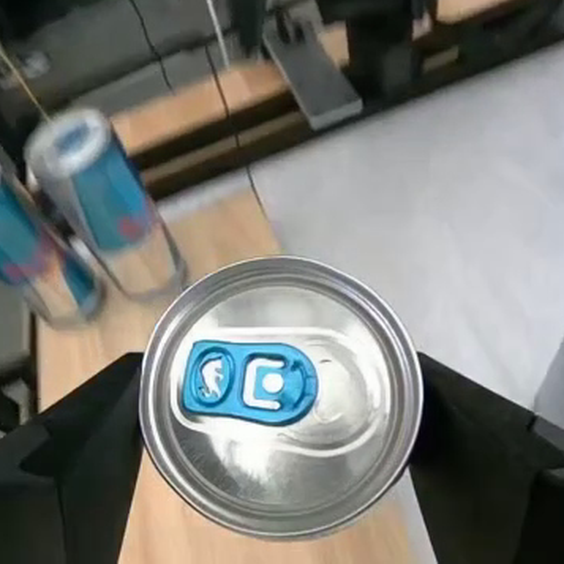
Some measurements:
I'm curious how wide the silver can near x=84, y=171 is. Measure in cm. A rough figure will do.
5 centimeters
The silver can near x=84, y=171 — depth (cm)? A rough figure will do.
27 centimeters
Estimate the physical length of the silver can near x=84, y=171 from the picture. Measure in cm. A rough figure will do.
13 centimeters
